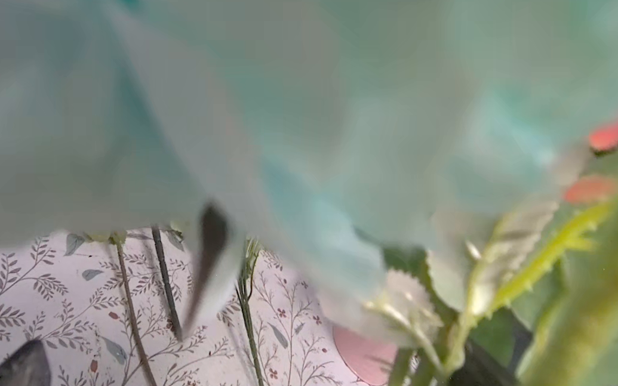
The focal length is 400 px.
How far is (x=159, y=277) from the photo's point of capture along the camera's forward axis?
1.512 feet

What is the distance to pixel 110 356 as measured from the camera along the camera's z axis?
1.203 feet

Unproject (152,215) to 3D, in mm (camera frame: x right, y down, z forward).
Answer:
(-20, 3, 50)

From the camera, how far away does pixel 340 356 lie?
580 mm

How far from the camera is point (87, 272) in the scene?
15.85 inches

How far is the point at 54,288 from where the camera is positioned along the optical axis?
36.7 centimetres

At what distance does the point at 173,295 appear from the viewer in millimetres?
457

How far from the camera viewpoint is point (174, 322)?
43.4 cm

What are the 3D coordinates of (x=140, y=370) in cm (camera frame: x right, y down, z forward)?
(-15.9, 15.2, 37.8)

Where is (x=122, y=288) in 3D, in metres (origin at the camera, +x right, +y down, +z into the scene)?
(-0.200, 0.094, 0.419)

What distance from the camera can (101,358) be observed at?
0.360 m

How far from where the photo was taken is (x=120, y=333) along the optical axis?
15.21 inches
